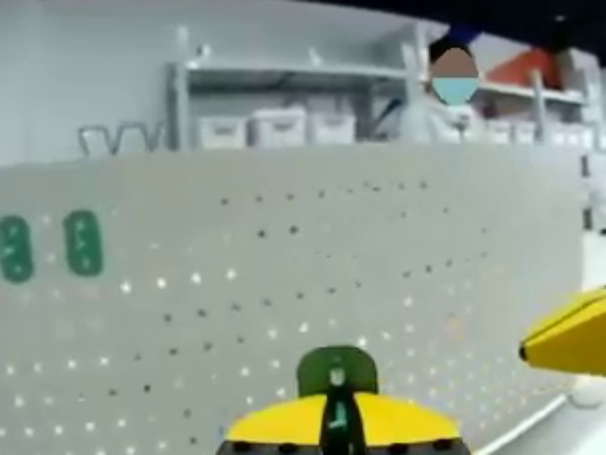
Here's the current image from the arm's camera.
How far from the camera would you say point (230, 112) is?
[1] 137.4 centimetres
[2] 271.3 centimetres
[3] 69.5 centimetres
[2] 271.3 centimetres
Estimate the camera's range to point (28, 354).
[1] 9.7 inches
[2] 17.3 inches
[1] 9.7 inches
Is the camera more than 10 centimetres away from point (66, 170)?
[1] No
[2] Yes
[2] Yes
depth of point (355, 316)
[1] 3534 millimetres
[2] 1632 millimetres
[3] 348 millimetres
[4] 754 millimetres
[3] 348 millimetres
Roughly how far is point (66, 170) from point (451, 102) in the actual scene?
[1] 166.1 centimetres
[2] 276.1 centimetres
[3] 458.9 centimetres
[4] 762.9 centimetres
[1] 166.1 centimetres
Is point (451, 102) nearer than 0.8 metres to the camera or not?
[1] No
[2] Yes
[1] No
